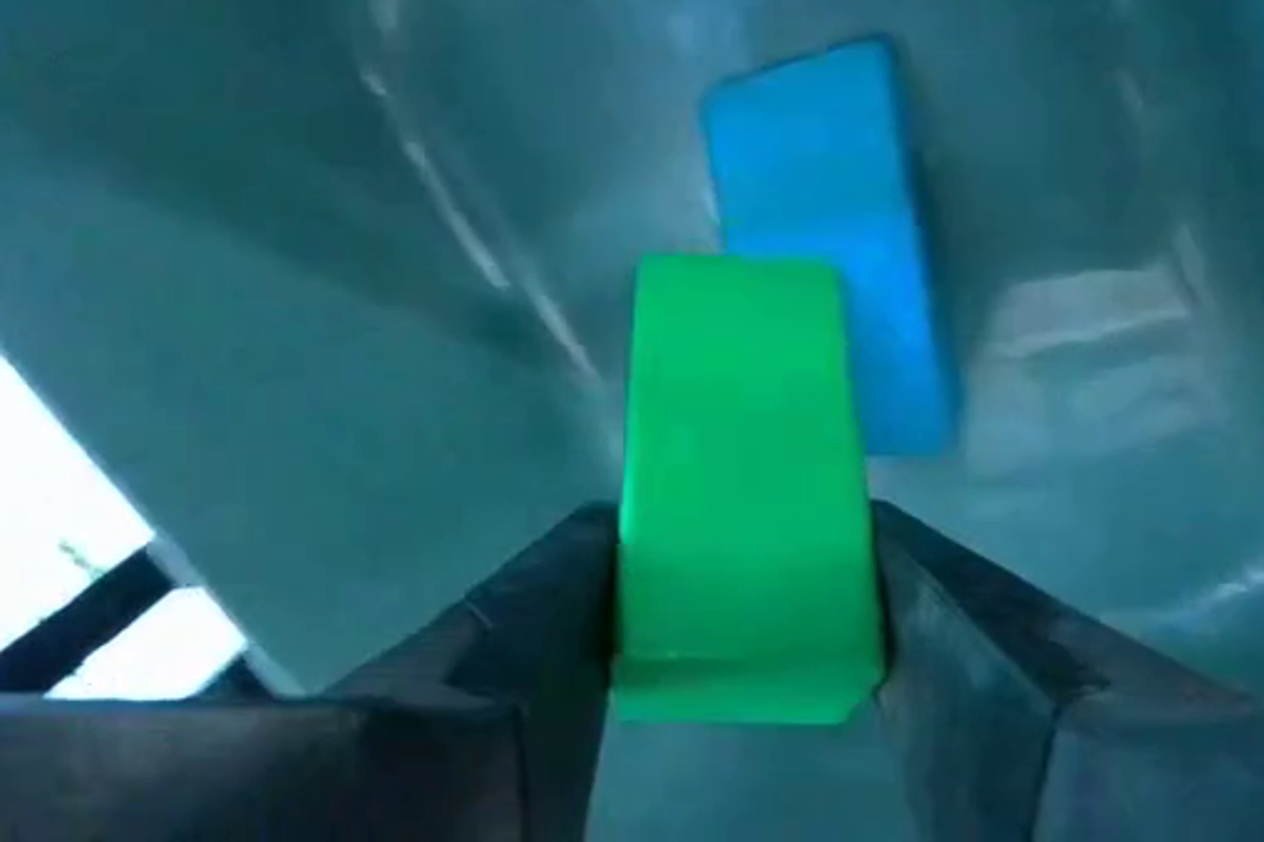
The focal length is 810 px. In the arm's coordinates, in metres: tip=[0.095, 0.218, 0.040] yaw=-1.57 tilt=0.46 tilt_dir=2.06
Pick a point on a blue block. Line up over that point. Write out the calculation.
Blue block: pixel (833, 232)
Where the gripper would land: (742, 542)
Offset right in the picture ~ 0.002 m
Offset up in the picture ~ 0.034 m
Picture right, in the arm's axes = (cos(yaw), sin(yaw)) = (cos(-1.57), sin(-1.57)) = (0.001, -1.000)
Picture up, in the arm's axes = (-sin(yaw), cos(yaw)) = (1.000, 0.001)
Move = offset right * picture right + offset up * picture up = 0.002 * (0.001, -1.000) + 0.034 * (1.000, 0.001) = (0.034, -0.002) m
Target = tip + move = (0.095, 0.218) + (0.034, -0.002) = (0.129, 0.216) m
Distance to move = sqrt(0.034**2 + (-0.002)**2) = 0.034 m
Lined up already (within 0.02 m)? 0.034 >= 0.02, so no
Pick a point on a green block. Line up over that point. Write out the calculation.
Green block: pixel (743, 485)
Where the gripper would land: (742, 542)
Offset right in the picture ~ 0.002 m
Offset up in the picture ~ 0.015 m
Picture right, in the arm's axes = (cos(yaw), sin(yaw)) = (cos(-1.57), sin(-1.57)) = (0.001, -1.000)
Picture up, in the arm's axes = (-sin(yaw), cos(yaw)) = (1.000, 0.001)
Move = offset right * picture right + offset up * picture up = 0.002 * (0.001, -1.000) + 0.015 * (1.000, 0.001) = (0.015, -0.002) m
Target = tip + move = (0.095, 0.218) + (0.015, -0.002) = (0.110, 0.216) m
Distance to move = sqrt(0.015**2 + (-0.002)**2) = 0.015 m
Lined up already (within 0.02 m)? 0.015 < 0.02, so yes
